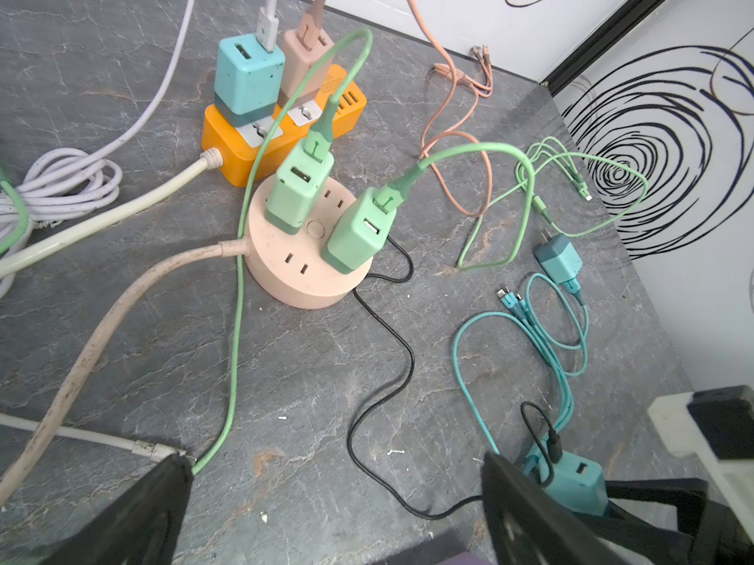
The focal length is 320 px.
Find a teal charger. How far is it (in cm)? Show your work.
Position in the image: (249, 69)
Endpoints: (215, 77), (279, 84)
Apparent size = sqrt((279 - 215)**2 + (84 - 77)**2) = 64 px
Physical size ~ 4.3 cm
Depth = focal length * physical size / apparent size = 320 * 4.3 / 64 = 21.5 cm
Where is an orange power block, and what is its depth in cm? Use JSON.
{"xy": [221, 136], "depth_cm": 22.7}
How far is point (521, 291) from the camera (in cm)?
36.8
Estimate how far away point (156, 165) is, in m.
0.231
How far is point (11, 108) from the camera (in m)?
0.203
